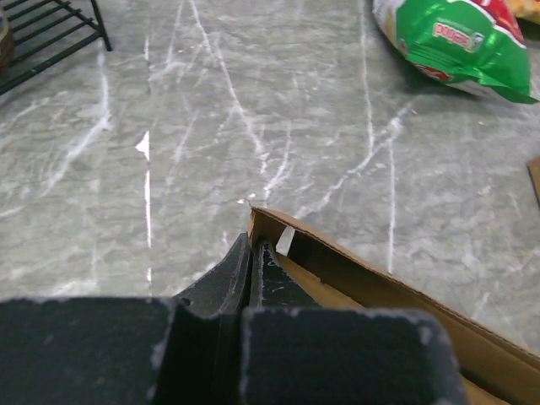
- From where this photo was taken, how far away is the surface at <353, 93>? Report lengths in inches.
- 13.0 in
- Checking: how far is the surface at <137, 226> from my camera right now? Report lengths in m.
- 0.236 m
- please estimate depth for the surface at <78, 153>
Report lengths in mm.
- 252 mm
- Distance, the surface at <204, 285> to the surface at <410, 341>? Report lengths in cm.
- 6.6 cm
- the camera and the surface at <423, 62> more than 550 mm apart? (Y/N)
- N
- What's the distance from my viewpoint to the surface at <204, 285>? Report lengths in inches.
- 3.5 in
